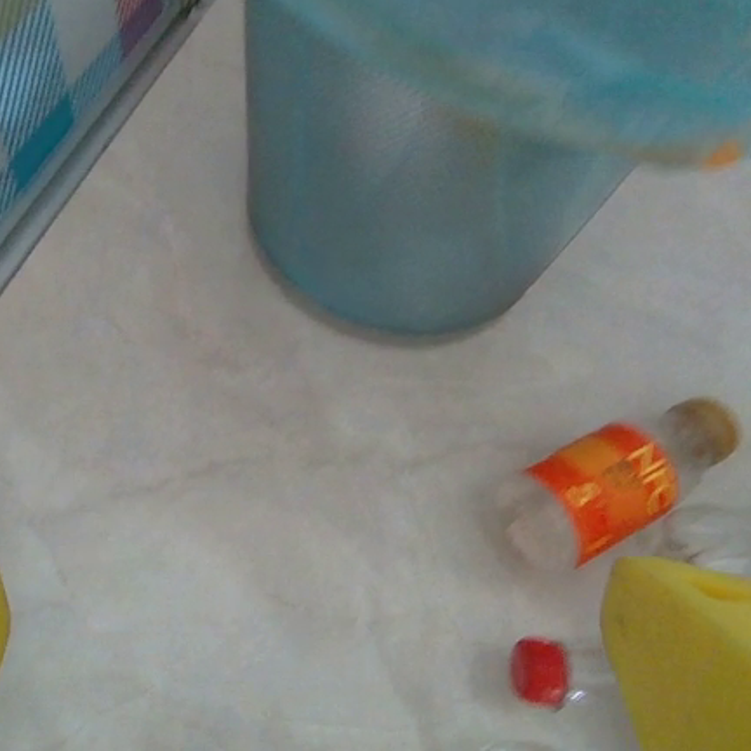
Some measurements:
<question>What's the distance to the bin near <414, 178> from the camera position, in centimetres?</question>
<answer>Roughly 30.2 centimetres.</answer>
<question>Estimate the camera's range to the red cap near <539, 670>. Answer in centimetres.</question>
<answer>Roughly 32.1 centimetres.</answer>
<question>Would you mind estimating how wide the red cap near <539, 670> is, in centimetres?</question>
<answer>Roughly 2.7 centimetres.</answer>
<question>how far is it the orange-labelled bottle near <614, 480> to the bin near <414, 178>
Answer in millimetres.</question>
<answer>Roughly 192 millimetres.</answer>
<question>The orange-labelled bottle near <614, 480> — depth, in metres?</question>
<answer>Roughly 0.354 metres.</answer>
